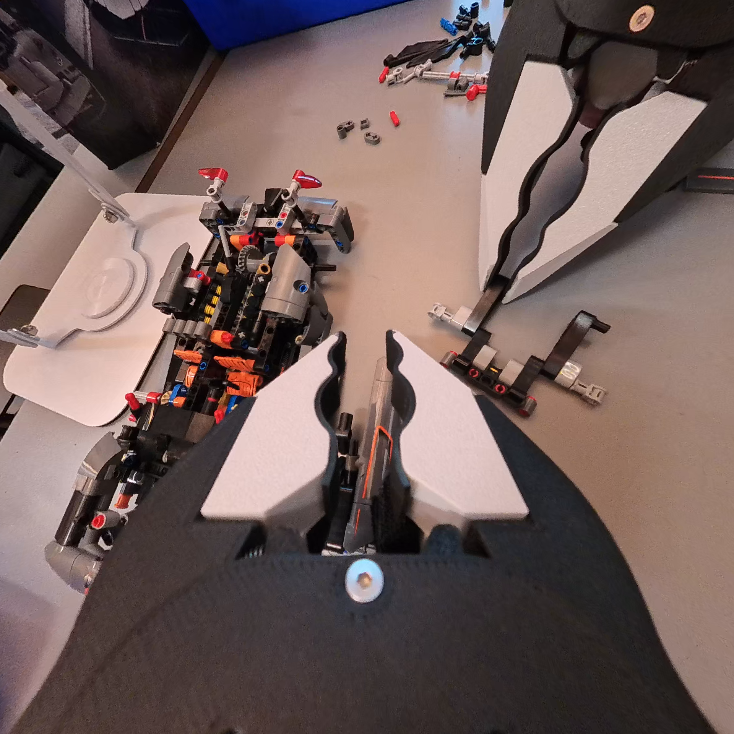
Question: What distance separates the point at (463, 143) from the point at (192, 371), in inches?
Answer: Close to 10.5 in.

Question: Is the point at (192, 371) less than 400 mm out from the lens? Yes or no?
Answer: yes

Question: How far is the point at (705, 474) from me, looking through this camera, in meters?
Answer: It's roughly 0.142 m from the lens.

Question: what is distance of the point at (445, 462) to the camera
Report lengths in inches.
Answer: It's 2.9 in away.

